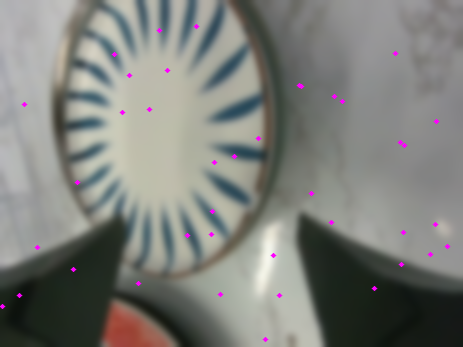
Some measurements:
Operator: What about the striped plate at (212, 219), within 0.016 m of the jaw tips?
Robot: Nope.
